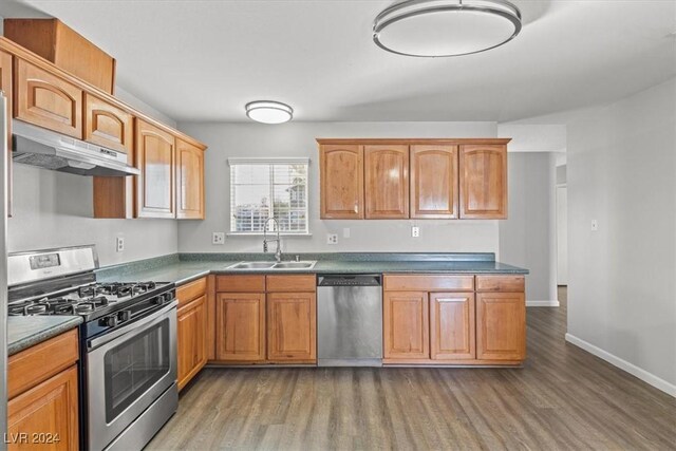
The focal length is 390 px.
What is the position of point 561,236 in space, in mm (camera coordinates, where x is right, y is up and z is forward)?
(4546, -215, 7844)

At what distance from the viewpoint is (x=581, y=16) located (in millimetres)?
2088

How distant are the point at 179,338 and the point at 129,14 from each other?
2.14 metres

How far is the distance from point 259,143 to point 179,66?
61.3 inches

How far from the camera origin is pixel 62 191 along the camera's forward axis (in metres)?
2.56

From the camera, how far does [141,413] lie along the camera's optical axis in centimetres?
222

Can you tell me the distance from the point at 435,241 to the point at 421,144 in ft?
3.55

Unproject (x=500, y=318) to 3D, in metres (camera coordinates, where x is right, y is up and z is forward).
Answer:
(1.45, -0.83, 3.45)

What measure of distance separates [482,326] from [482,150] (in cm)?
170

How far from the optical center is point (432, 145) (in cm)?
382

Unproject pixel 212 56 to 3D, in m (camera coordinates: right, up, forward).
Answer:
(-0.84, 1.13, 2.58)

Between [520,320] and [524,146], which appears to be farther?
[524,146]

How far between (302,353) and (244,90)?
234cm

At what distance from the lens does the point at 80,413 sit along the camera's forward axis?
5.81 feet

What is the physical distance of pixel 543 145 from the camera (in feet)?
17.9

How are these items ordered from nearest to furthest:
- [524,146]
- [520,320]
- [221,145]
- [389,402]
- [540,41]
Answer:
1. [540,41]
2. [389,402]
3. [520,320]
4. [221,145]
5. [524,146]

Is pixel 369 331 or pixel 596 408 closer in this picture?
pixel 596 408

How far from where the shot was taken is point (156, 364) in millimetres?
2441

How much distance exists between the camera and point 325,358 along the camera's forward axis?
11.4 ft

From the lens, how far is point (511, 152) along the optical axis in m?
6.04

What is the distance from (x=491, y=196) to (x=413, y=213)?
2.60 ft

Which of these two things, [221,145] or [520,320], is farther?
[221,145]

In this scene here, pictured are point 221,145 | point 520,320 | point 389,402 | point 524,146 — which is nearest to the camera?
point 389,402
